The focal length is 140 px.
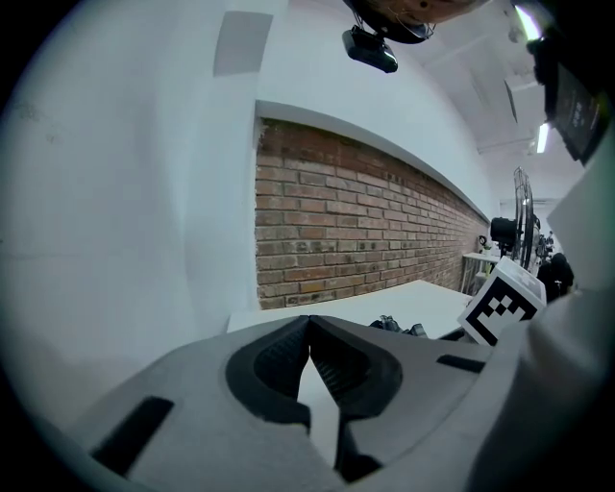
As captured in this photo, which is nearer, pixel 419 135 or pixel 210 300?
pixel 210 300

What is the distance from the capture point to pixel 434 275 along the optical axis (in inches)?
42.45

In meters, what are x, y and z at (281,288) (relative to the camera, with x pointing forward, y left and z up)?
(0.591, 0.115, -0.182)

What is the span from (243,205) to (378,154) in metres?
0.807

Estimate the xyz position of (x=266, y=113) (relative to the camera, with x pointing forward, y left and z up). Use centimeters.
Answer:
(42.2, 15.7, 50.0)

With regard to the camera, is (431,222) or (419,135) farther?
(431,222)

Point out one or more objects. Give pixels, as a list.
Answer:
- umbrella [399,329]

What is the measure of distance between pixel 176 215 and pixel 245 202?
0.180m

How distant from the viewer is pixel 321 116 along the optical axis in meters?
0.446

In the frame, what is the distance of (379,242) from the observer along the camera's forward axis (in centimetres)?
76.5

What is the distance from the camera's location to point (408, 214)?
0.849 m

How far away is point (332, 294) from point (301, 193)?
19.46 inches

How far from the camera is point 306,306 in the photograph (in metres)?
0.404

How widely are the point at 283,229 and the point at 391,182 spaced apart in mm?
713

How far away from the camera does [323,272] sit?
0.654 m

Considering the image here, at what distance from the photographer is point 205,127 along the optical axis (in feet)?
0.866

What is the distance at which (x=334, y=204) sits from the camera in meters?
0.645

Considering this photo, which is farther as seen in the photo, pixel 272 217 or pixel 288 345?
pixel 272 217
